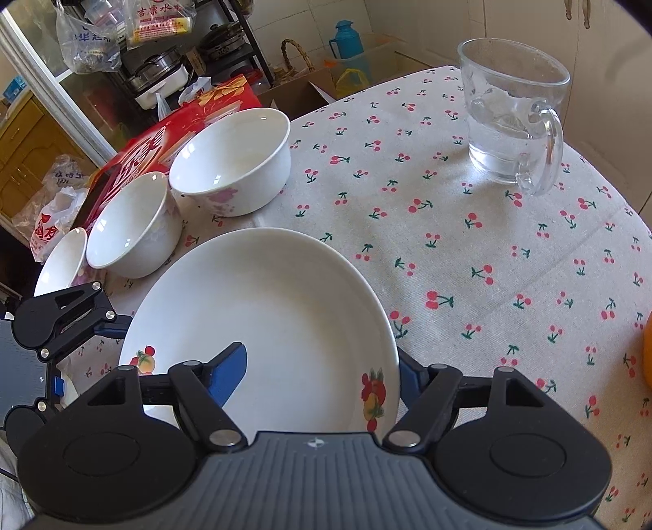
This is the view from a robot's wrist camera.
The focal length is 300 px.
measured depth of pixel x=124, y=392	72 millimeters
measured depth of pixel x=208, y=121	444 millimeters
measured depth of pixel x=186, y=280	176 millimeters
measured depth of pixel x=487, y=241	181 millimeters
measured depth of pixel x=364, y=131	265 millimeters
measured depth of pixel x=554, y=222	168 millimeters
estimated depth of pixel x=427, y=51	1039 millimeters
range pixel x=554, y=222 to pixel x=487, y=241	63 millimeters
